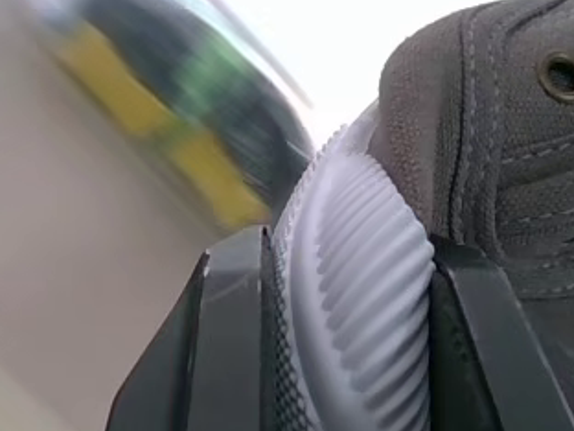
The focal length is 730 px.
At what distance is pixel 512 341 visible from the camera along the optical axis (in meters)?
0.068

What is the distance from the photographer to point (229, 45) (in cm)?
38.7

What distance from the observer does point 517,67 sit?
10.2cm

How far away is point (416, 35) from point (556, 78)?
0.021m

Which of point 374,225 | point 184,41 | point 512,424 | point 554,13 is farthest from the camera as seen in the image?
point 184,41

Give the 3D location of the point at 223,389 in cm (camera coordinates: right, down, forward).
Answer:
(-0.6, 1.5, 6.4)

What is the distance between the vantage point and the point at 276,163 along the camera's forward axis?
40.2 centimetres

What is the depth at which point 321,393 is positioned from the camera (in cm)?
7.3

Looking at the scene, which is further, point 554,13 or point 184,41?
point 184,41

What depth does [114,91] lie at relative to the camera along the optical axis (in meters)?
0.376

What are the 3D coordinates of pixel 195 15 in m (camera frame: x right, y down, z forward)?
(-0.048, -0.106, 0.383)

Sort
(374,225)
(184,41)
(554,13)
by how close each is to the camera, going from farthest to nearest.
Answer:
(184,41)
(554,13)
(374,225)

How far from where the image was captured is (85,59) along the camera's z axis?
36.4 cm

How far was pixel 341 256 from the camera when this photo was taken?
0.079 metres

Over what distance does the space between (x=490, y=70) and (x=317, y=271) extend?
0.042 meters

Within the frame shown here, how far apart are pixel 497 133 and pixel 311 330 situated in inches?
1.65

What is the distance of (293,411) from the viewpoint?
0.073 m

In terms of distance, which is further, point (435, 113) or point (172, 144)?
point (172, 144)

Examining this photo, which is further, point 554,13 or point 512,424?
point 554,13

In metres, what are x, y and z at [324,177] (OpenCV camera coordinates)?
(0.005, -0.005, 0.089)

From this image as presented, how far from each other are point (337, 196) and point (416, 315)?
1.7 cm

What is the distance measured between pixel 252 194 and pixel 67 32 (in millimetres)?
130
